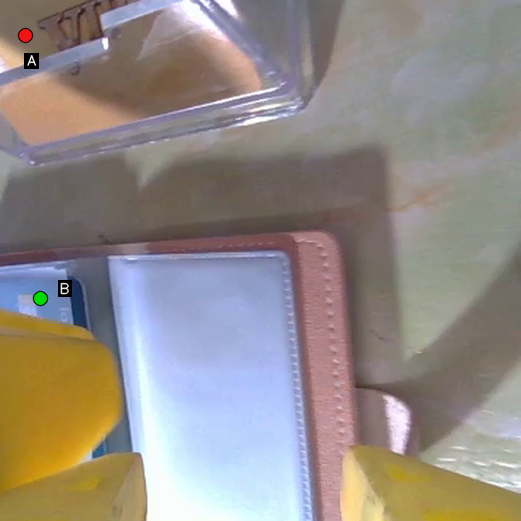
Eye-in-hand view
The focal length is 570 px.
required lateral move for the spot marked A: left
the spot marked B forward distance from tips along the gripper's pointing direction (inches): 4
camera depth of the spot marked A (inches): 6
